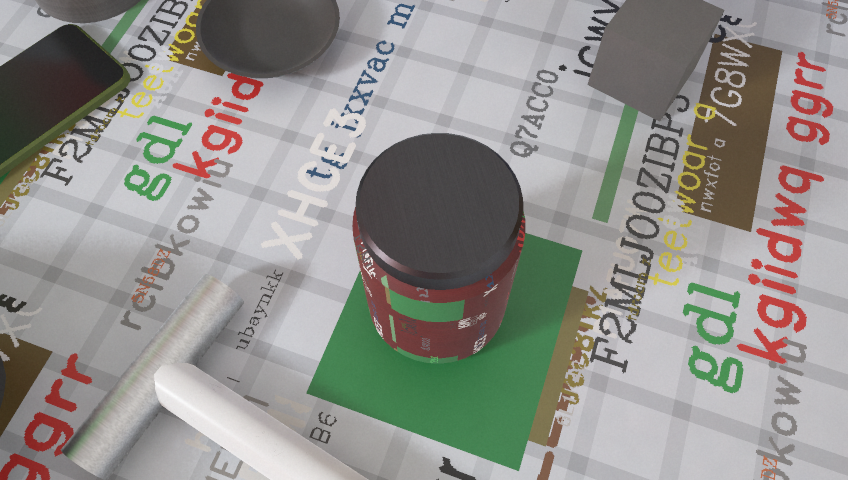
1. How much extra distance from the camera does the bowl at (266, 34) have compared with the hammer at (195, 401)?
Depth difference is 13.4 cm.
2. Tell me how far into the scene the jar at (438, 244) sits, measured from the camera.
About 28.5 cm from the camera.
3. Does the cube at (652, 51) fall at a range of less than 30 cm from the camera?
No
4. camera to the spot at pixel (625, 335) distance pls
About 38.7 cm from the camera.
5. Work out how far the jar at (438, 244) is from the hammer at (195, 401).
Straight line: 15.6 cm.
